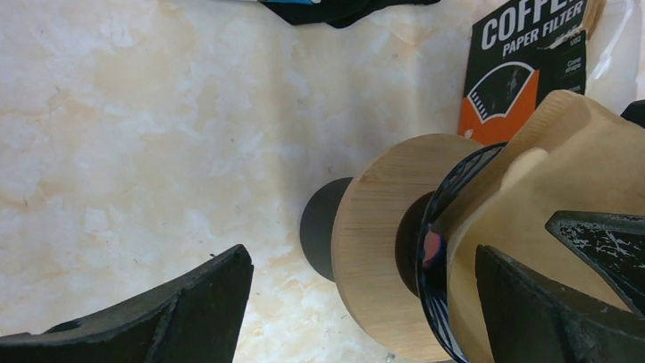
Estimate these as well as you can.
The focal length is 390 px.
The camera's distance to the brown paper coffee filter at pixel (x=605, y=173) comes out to 0.146m.
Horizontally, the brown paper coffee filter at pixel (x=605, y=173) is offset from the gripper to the right.
